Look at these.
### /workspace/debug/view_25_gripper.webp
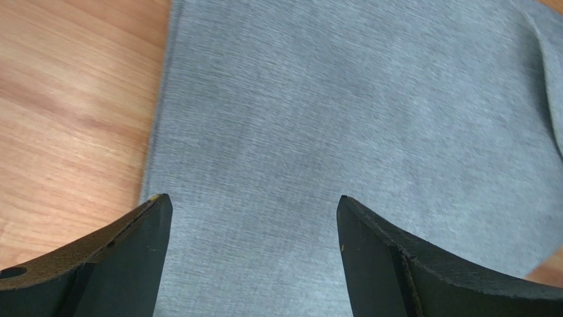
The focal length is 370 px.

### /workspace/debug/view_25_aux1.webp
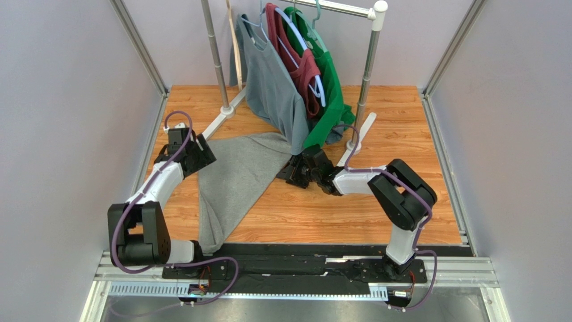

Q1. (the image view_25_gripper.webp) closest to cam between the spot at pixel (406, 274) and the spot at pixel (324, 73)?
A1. spot at pixel (406, 274)

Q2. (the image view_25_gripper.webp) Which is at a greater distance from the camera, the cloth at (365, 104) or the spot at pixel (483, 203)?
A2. spot at pixel (483, 203)

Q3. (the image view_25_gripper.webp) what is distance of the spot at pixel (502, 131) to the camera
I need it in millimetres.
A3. 276

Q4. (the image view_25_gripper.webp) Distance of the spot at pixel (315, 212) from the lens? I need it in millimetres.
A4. 240

